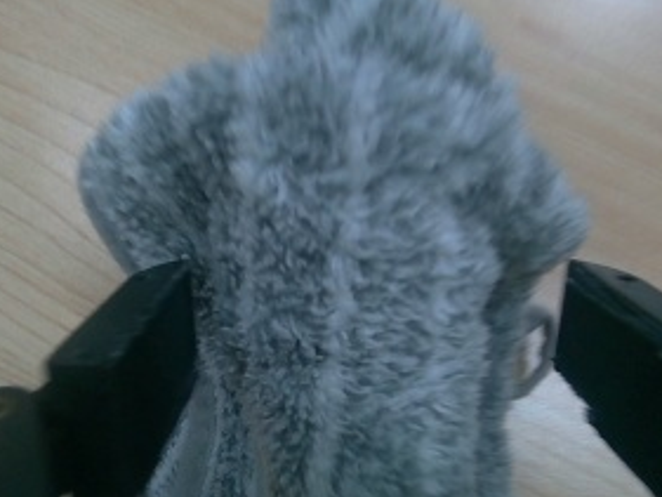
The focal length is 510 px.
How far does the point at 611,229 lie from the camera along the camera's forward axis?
0.524ft

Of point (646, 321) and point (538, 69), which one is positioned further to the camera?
point (538, 69)

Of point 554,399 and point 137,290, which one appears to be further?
point 554,399

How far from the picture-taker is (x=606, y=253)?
157 millimetres

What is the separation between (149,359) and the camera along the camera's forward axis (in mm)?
73

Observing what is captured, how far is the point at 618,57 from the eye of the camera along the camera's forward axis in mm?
182

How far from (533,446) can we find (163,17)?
184 mm

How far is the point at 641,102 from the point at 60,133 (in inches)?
7.70

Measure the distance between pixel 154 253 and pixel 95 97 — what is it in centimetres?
10.3

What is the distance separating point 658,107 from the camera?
17.5cm

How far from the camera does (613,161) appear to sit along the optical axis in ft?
0.550

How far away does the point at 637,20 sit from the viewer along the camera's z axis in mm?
188

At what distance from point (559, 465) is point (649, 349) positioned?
0.265ft

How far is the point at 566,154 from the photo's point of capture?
168mm

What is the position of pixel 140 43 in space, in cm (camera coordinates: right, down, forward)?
(-6.6, -7.1, 18.0)

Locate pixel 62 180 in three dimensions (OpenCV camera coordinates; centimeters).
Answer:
(-8.5, -2.1, 16.2)

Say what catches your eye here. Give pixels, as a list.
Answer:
- fluffy cloth (352,272)

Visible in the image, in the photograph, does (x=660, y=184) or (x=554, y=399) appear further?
(x=660, y=184)
